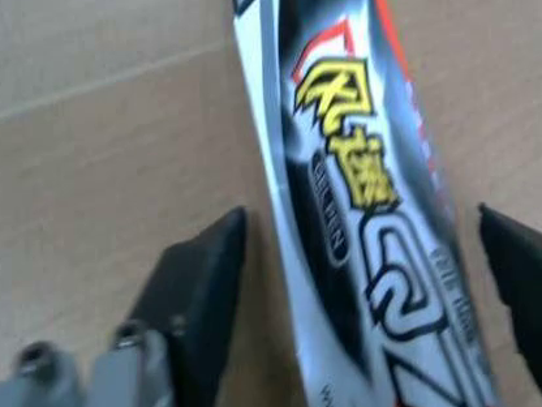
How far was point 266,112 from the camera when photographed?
0.137 meters

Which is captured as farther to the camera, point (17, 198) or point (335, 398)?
point (17, 198)

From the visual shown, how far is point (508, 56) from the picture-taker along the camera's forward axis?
0.497ft

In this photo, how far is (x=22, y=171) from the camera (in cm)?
16.1

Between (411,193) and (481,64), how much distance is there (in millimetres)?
67

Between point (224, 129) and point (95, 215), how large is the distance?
1.92 inches

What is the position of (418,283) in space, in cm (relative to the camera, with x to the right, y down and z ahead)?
(3.7, 1.5, 10.3)

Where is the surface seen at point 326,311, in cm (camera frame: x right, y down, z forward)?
(1.5, 2.1, 11.0)

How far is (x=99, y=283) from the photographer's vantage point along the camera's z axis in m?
0.142

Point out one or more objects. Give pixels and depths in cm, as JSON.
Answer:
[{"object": "dark snack wrapper", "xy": [364, 243], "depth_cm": 10.9}]

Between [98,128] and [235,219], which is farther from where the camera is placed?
[98,128]

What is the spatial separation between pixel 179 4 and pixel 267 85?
0.201 ft

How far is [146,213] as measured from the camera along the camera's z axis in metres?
0.149

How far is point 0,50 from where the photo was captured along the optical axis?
0.594ft

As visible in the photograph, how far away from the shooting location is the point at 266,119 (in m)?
0.136

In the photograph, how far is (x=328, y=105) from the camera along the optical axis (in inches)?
4.93

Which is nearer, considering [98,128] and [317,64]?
[317,64]

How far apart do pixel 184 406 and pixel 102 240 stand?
71mm
